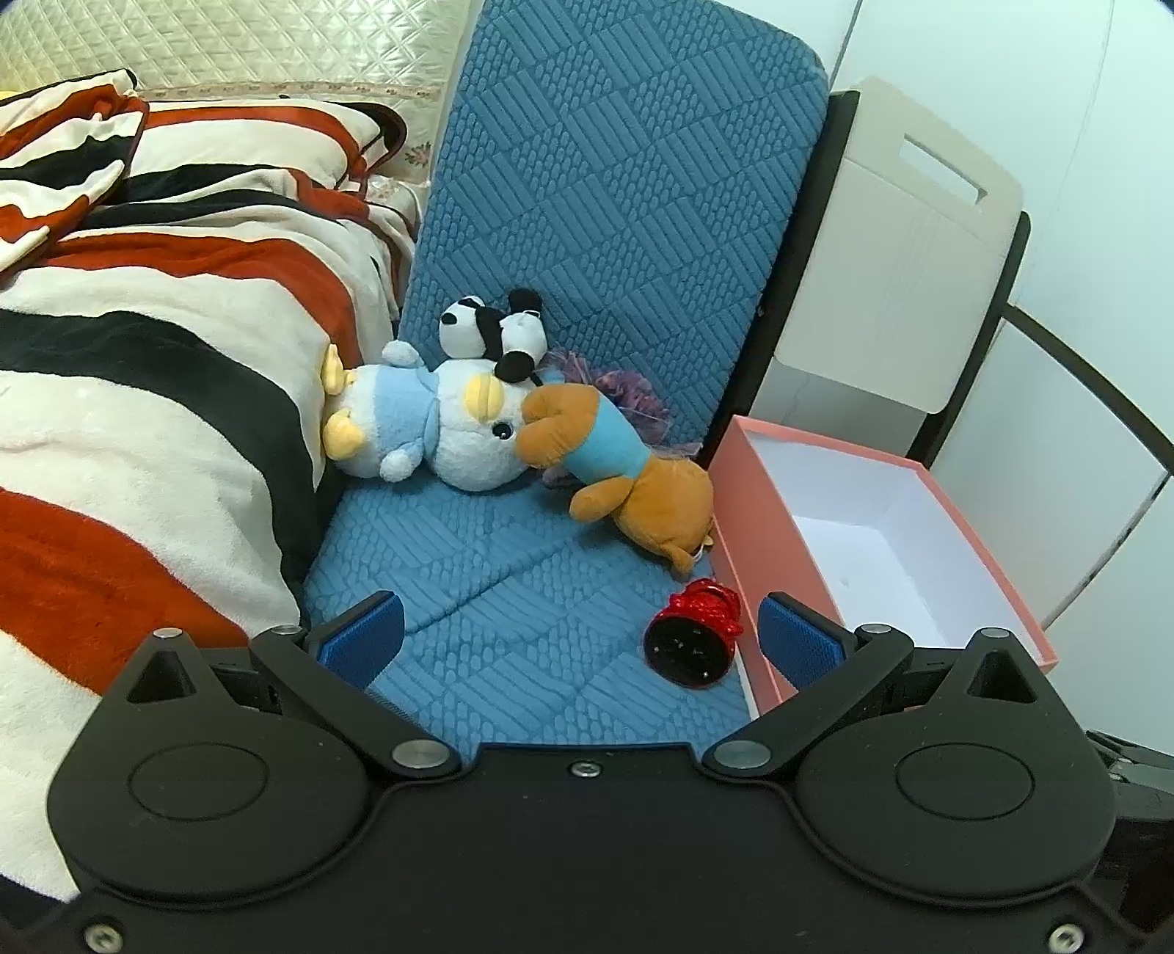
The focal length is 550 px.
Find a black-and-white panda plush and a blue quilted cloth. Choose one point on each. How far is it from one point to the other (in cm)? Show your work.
Black-and-white panda plush: pixel (475, 329), depth: about 49.5 cm
Blue quilted cloth: pixel (625, 150), depth: about 45.3 cm
Offset in the image plane: about 22.0 cm
Depth offset = 49.5 - 45.3 = 4.2 cm
Total distance = sqrt(offset in the image plane^2 + depth offset^2) = sqrt(22.0^2 + 4.2^2) = 22.4 cm
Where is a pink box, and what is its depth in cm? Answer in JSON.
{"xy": [845, 528], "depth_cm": 66.4}
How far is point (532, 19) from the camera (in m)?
0.376
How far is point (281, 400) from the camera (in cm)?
36.3
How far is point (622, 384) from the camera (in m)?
0.564
